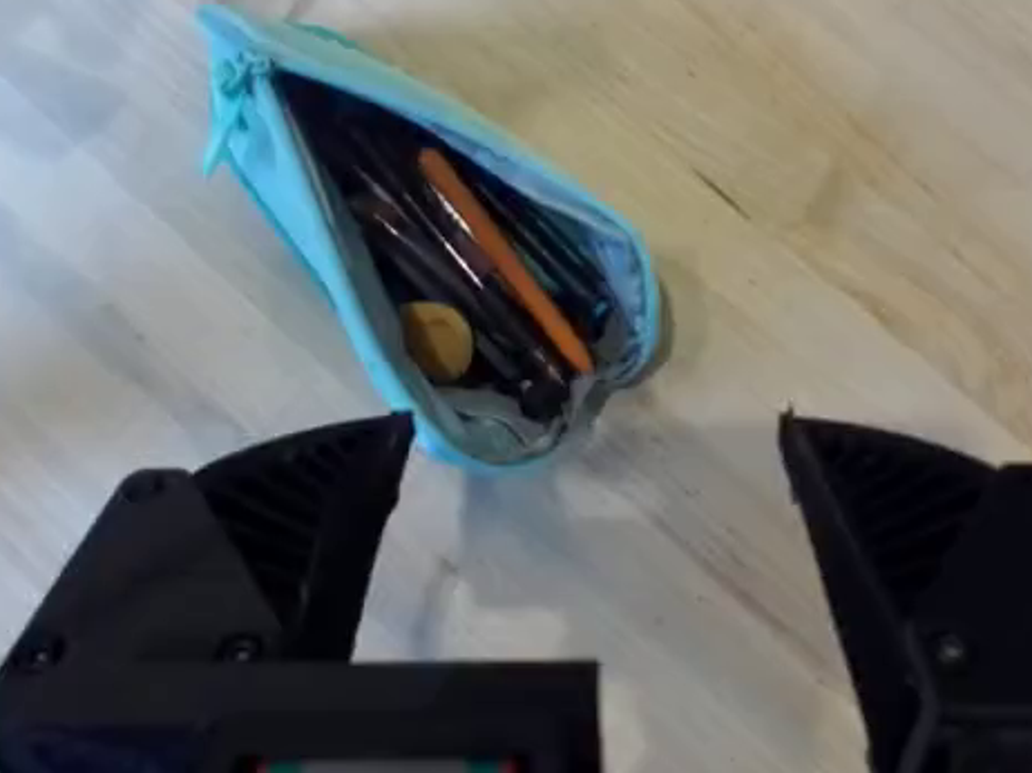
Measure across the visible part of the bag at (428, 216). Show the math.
Actual size ≈ 20.9 cm
Endpoints: (267, 20), (595, 418)
Size in pixels = sqrt((595 - 267)^2 + (418 - 20)^2) = 516 px
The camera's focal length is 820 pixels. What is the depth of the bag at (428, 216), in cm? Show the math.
Depth = focal length * actual size / size in pixels = 820 * 20.9 / 516 = 33.2 cm
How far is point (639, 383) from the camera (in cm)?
37.4
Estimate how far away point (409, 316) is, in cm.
34.6
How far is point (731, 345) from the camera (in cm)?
37.3
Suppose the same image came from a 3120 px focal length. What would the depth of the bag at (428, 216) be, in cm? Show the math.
Depth = focal length * actual size / size in pixels = 3120 * 20.9 / 516 = 126.4 cm
